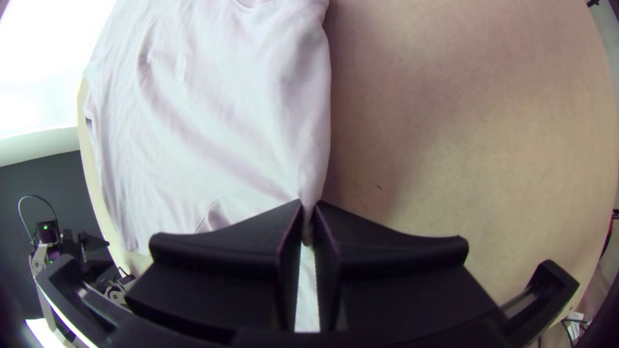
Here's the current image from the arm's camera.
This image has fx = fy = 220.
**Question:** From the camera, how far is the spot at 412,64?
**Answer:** Its depth is about 4.7 inches.

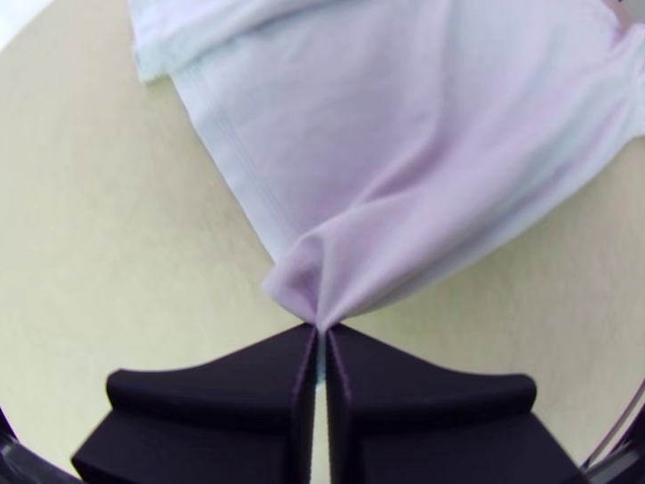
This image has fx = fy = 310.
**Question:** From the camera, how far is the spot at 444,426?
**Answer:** Its depth is about 1.5 inches.

